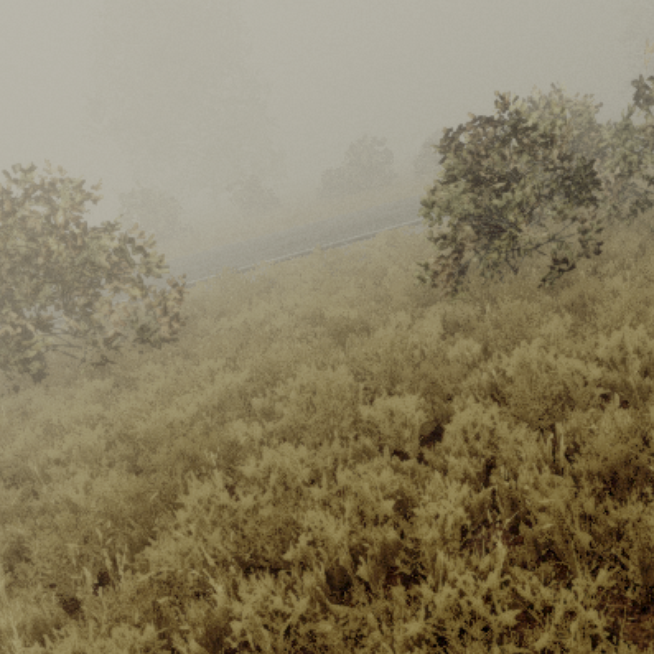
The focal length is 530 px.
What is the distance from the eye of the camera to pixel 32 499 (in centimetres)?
638

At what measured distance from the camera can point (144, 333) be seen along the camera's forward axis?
9133mm

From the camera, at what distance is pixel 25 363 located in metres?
9.11

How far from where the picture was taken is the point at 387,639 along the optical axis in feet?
10.1

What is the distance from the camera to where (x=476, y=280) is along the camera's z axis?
7.99 metres

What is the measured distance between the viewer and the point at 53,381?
31.2 ft

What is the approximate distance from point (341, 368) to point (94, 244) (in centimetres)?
482

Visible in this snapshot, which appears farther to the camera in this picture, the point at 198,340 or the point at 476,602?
the point at 198,340

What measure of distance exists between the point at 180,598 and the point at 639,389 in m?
4.26

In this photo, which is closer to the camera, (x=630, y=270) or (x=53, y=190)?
(x=630, y=270)

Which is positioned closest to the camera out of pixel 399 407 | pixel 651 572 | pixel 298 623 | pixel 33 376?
pixel 651 572

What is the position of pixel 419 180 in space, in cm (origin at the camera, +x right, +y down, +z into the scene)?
(516, -813, 2810)

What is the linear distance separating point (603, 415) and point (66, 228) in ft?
28.9

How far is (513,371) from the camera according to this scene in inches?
202

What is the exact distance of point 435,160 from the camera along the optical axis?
29.2 m

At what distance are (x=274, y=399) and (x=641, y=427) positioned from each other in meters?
4.10

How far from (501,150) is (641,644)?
612 centimetres

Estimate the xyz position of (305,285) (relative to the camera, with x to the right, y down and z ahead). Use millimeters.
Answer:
(-401, -922, 11444)

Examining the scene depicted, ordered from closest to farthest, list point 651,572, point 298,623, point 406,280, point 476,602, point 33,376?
point 476,602
point 651,572
point 298,623
point 406,280
point 33,376

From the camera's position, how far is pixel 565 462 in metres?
3.99

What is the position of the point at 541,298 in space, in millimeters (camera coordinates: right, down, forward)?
(3090, -411, 7229)

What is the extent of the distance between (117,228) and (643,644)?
946cm

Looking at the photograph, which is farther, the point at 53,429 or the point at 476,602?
the point at 53,429
